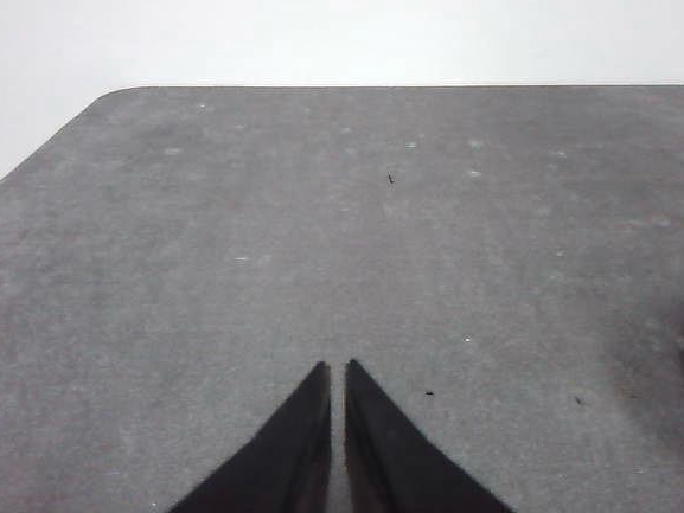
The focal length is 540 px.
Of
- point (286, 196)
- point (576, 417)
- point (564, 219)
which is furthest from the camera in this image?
point (286, 196)

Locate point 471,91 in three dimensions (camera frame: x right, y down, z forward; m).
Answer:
(0.166, -0.212, 0.691)

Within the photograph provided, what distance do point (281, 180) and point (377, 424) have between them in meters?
0.402

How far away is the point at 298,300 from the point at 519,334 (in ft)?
0.435

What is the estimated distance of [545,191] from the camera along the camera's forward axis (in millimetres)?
461

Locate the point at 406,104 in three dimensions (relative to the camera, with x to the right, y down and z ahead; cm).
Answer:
(7.8, -18.4, 65.1)

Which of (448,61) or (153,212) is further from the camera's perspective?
(448,61)

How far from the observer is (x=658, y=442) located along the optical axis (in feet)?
0.818

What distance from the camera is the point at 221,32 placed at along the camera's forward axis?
665mm

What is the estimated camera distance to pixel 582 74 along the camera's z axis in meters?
0.706

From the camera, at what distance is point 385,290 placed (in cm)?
34.3

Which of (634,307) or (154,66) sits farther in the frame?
(154,66)

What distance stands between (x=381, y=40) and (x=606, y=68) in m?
0.297

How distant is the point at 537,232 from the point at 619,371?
14.1cm

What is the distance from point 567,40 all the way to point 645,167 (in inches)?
10.37

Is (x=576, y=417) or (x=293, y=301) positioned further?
(x=293, y=301)

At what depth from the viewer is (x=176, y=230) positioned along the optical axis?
0.404 metres

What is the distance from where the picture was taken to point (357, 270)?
36.2cm

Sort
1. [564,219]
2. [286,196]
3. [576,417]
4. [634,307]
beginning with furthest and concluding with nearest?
1. [286,196]
2. [564,219]
3. [634,307]
4. [576,417]

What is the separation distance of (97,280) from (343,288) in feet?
0.525

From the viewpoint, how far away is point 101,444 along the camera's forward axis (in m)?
0.247

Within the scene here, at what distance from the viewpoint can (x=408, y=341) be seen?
30.5 centimetres

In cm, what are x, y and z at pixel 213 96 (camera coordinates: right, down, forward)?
(-16.1, -20.2, 67.4)
